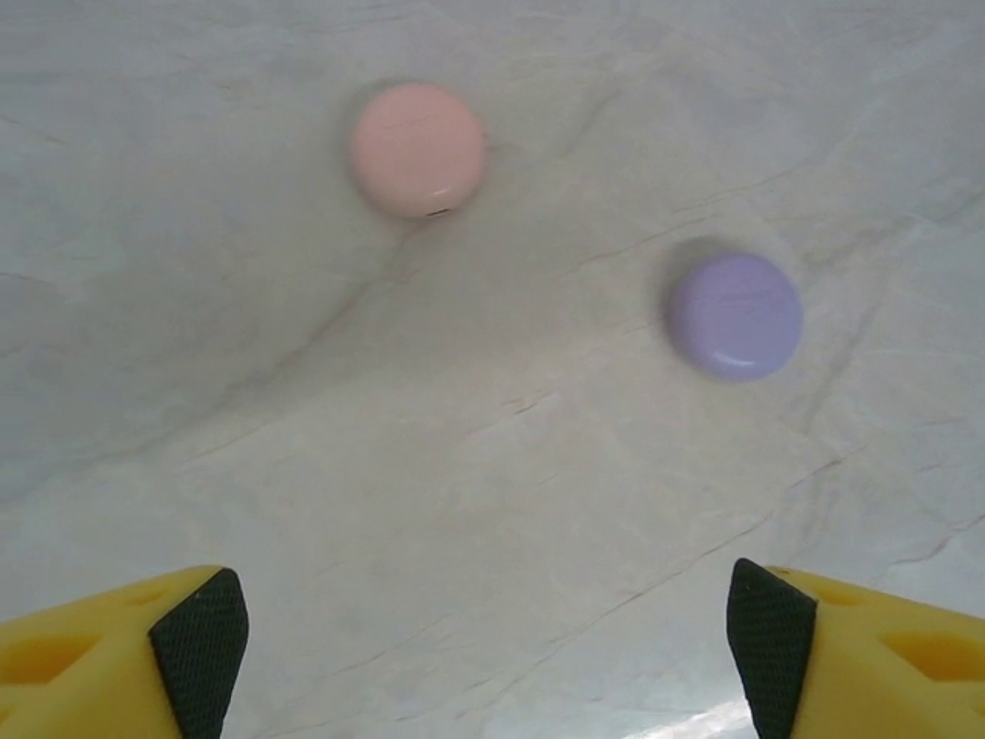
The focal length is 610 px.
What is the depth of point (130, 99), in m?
0.228
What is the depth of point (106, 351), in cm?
21.4
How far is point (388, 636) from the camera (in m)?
0.212
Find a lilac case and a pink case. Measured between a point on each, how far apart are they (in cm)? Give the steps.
Lilac case: pixel (737, 316), depth ≈ 23.0 cm
Pink case: pixel (417, 150), depth ≈ 21.8 cm
Offset in the image plane ≈ 13.5 cm
Depth offset = 23.0 − 21.8 = 1.2 cm
Distance = √(offset in the image plane² + depth offset²) = √(13.5² + 1.2²) = 13.6 cm
